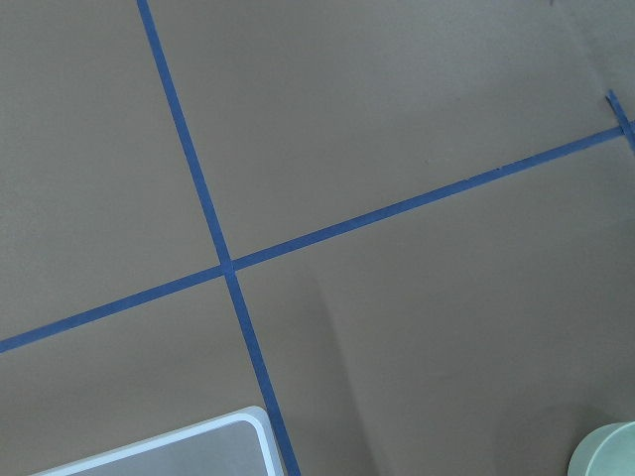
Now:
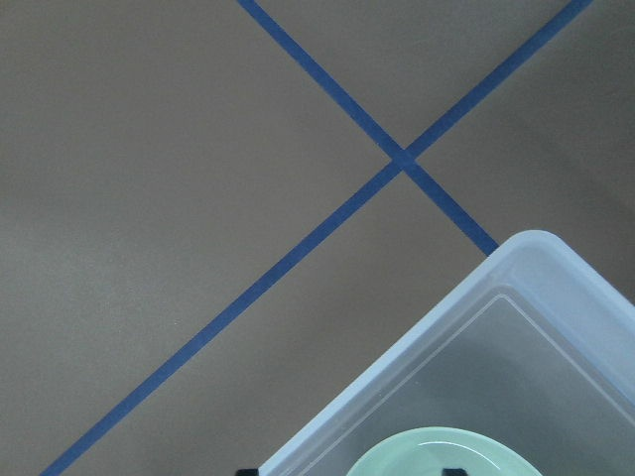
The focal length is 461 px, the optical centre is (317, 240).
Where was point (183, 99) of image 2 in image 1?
[87, 142]
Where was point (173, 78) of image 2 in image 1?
[86, 121]
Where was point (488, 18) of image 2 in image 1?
[327, 193]
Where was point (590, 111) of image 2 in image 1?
[358, 290]
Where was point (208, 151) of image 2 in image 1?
[89, 194]
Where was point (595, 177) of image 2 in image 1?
[340, 335]
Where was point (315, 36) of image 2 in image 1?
[208, 144]
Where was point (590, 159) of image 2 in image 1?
[343, 322]
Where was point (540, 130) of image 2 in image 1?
[322, 288]
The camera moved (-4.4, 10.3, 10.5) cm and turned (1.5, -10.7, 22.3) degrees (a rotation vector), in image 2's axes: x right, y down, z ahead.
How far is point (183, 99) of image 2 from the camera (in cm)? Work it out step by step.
Match in image 1: (87, 142)
Lens distortion: small
Corrected for the turn = (87, 142) rotated by (-1.5, 10.7, -22.3) degrees = (169, 232)
Disparity in y = 232 - 99 = 133 px
Pixels from centre = 232 - 240 = -8 px
Depth = (focal length · move down - pixels from centre · move ahead) / disparity = (461 · 10.3 - (-8) · 10.5) / 133 = (4748.3 - (-84)) / 133 = 4832.3 / 133 = 36.3 cm
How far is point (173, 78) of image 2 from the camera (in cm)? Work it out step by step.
Match in image 1: (86, 121)
Lens distortion: small
Corrected for the turn = (86, 121) rotated by (-1.5, 10.7, -22.3) degrees = (162, 215)
Disparity in y = 215 - 78 = 137 px
Pixels from centre = 215 - 240 = -25 px
Depth = (focal length · move down - pixels from centre · move ahead) / disparity = (461 · 10.3 - (-25) · 10.5) / 137 = (4748.3 - (-262.5)) / 137 = 5010.8 / 137 = 36.6 cm
